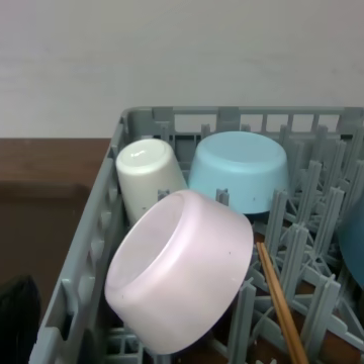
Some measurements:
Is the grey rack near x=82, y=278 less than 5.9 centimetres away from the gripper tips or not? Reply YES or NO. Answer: NO.
